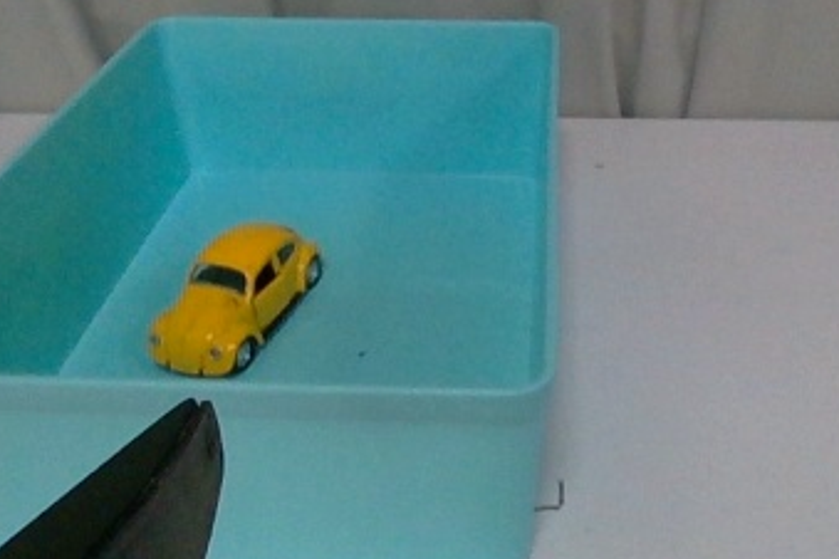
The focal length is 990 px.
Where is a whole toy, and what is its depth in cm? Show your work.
Pixel: (253, 270)
Edge pixels: (191, 267), (272, 333)
Size in pixels = √((272 − 191)² + (333 − 267)²) = 104 px
Real size ≈ 4.8 cm
Distance from the camera = focal length × real size ÷ size in pixels = 990 × 4.8 ÷ 104 = 45.7 cm
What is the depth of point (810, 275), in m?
0.568
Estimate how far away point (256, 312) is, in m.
0.450
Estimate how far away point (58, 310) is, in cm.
44.9
